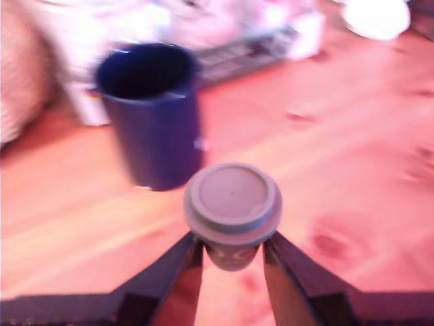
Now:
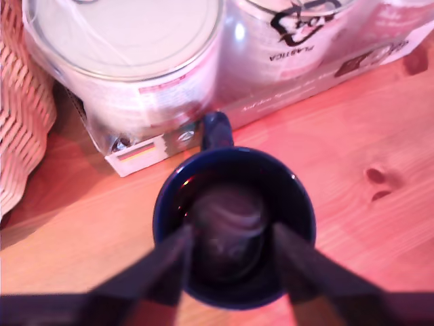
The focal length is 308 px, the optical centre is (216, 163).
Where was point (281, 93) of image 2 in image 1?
[206, 59]
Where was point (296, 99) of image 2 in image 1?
[226, 76]
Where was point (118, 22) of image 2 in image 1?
out of view
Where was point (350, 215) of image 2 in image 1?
[273, 139]
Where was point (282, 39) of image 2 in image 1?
[186, 3]
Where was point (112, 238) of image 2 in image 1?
[79, 162]
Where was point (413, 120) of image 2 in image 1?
[322, 85]
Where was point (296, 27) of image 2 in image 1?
out of view
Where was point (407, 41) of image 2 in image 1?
[300, 33]
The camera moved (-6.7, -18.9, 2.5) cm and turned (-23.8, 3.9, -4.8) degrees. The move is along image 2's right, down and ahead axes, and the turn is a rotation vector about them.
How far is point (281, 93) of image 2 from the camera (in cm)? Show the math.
Same point in image 1: (206, 59)
Lens distortion: small
Corrected for the turn = (206, 59) rotated by (23.8, -3.9, 4.8) degrees = (197, -121)
Shift in y = -121 - 93 = -214 px
Pixels from centre = -121 - 163 = -284 px
Depth = (focal length · move down - pixels from centre · move ahead) / shift = (308 · (-18.9) - (-284) · 2.5) / (-214) = (-5821.2 - (-710)) / (-214) = -5111.2 / (-214) = 23.9 cm
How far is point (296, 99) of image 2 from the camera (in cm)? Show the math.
Same point in image 1: (226, 76)
Lens distortion: small
Corrected for the turn = (226, 76) rotated by (23.8, -3.9, 4.8) degrees = (220, -91)
Shift in y = -91 - 99 = -190 px
Pixels from centre = -91 - 163 = -254 px
Depth = (focal length · move down - pixels from centre · move ahead) / shift = (308 · (-18.9) - (-254) · 2.5) / (-190) = (-5821.2 - (-635)) / (-190) = -5186.2 / (-190) = 27.3 cm
